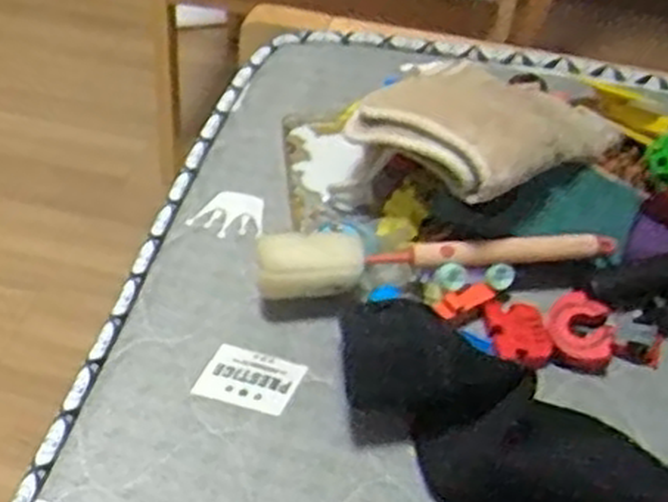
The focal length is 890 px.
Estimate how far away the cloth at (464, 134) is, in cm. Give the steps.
Edge pixels: (344, 130), (619, 139)
True size: about 21.0 cm
Size in pixels = sqrt((619 - 344)^2 + (139 - 130)^2) = 275 px
Distance = focal length * true size / size in pixels = 890 * 21.0 / 275 = 68.0 cm
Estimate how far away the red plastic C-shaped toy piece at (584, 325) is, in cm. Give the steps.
Edge pixels: (580, 291), (580, 367)
True size: about 5.5 cm
Size in pixels = 367 - 291 = 76 px
Distance = focal length * true size / size in pixels = 890 * 5.5 / 76 = 64.4 cm
